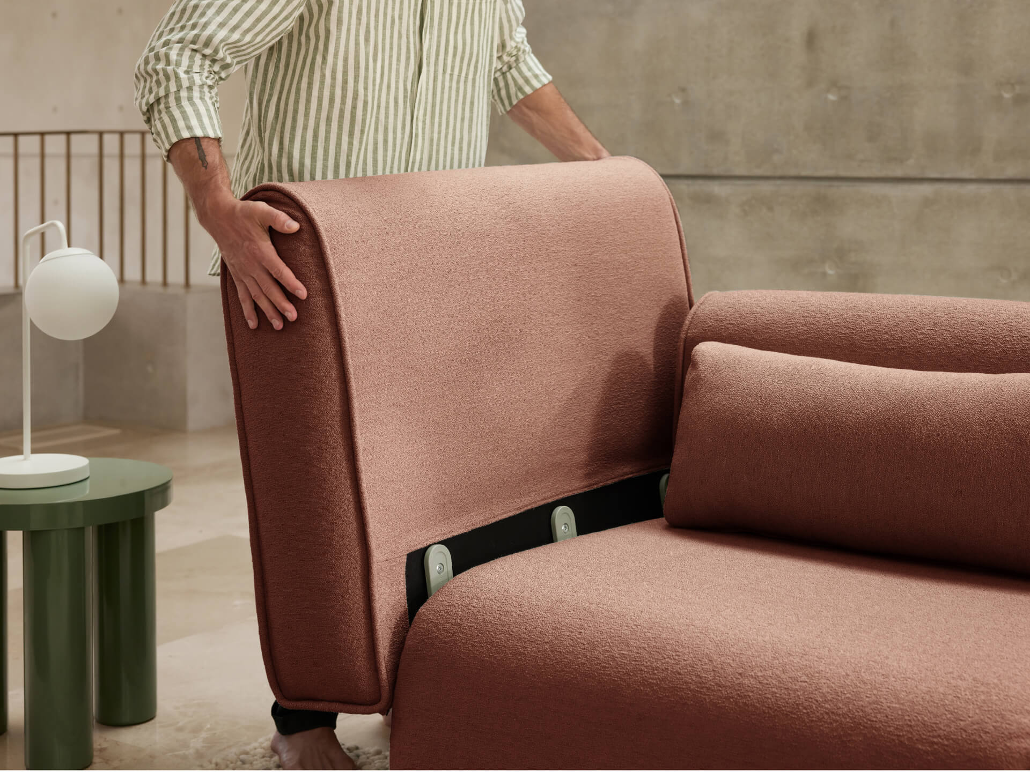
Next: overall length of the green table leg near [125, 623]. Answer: Maybe 1.2 feet.
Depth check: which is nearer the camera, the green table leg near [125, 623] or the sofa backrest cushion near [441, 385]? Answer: The sofa backrest cushion is nearer.
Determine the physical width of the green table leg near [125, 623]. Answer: About 0.3 feet across.
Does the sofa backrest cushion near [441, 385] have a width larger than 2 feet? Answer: Yep.
